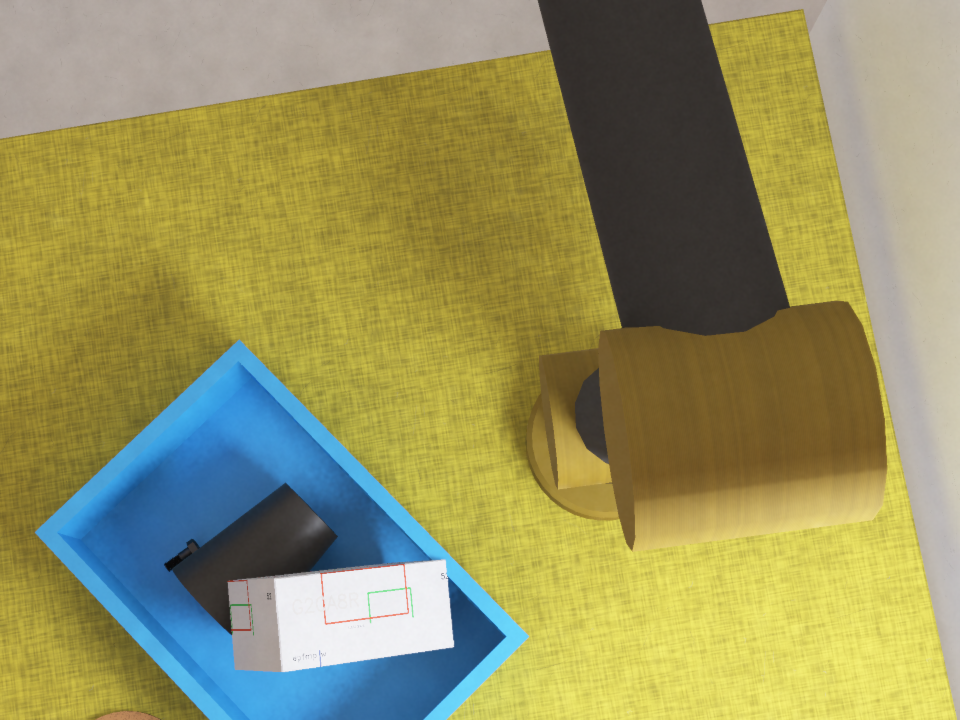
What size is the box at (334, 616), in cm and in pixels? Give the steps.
Physical span ≈ 15.3 cm
Endpoints: (232, 628), (449, 604)
Apparent span = √((449 - 232)² + (628 - 604)²) = 218 px
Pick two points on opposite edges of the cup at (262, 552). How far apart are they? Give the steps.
Physical span ≈ 10.3 cm
Endpoints: (199, 603), (313, 511)
Apparent span = √((313 - 199)² + (603 - 511)²) = 146 px
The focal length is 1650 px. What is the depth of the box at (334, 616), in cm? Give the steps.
Depth = focal length × physical span / apparent span = 1650 × 15.3 / 218 = 115.8 cm
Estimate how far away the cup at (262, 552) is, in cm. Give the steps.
Depth = focal length × physical span / apparent span = 1650 × 10.3 / 146 = 116.4 cm
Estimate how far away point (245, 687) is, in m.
1.23
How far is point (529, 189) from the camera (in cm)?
130.1
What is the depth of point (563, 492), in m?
1.22
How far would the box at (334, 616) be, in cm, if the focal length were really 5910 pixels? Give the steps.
Depth = focal length × physical span / apparent span = 5910 × 15.3 / 218 = 414.8 cm
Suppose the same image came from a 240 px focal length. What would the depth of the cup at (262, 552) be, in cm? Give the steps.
Depth = focal length × physical span / apparent span = 240 × 10.3 / 146 = 16.9 cm
